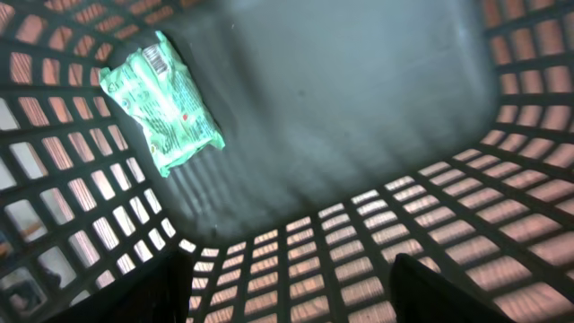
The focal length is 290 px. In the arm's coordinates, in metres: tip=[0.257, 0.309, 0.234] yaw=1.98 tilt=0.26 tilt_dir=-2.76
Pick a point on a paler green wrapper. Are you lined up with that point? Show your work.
Paler green wrapper: at (150, 85)
Where the gripper would land: (285, 154)
Error right in the image ≈ -0.128 m
Error up in the image ≈ 0.069 m
Image right, in the arm's axes = (cos(yaw), sin(yaw)) = (cos(1.98), sin(1.98)) = (-0.398, 0.917)
Image up, in the arm's axes = (-sin(yaw), cos(yaw)) = (-0.917, -0.398)
Move = error right × image right + error up × image up = -0.128 × (-0.398, 0.917) + 0.069 × (-0.917, -0.398) = (-0.012, -0.145) m
Target = tip + move = (0.257, 0.309) + (-0.012, -0.145) = (0.245, 0.164) m
Length of the move = √((-0.012)² + (-0.145)²) = 0.145 m
Lined up (within 0.02 m)? 0.145 ≥ 0.02, so no
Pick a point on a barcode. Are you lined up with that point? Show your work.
Barcode: at (152, 53)
Where the gripper would land: (285, 154)
Error right in the image ≈ -0.124 m
Error up in the image ≈ 0.097 m
Image right, in the arm's axes = (cos(yaw), sin(yaw)) = (cos(1.98), sin(1.98)) = (-0.398, 0.917)
Image up, in the arm's axes = (-sin(yaw), cos(yaw)) = (-0.917, -0.398)
Move = error right × image right + error up × image up = -0.124 × (-0.398, 0.917) + 0.097 × (-0.917, -0.398) = (-0.040, -0.152) m
Target = tip + move = (0.257, 0.309) + (-0.040, -0.152) = (0.217, 0.157) m
Length of the move = √((-0.040)² + (-0.152)²) = 0.157 m
Lined up (within 0.02 m)? 0.157 ≥ 0.02, so no
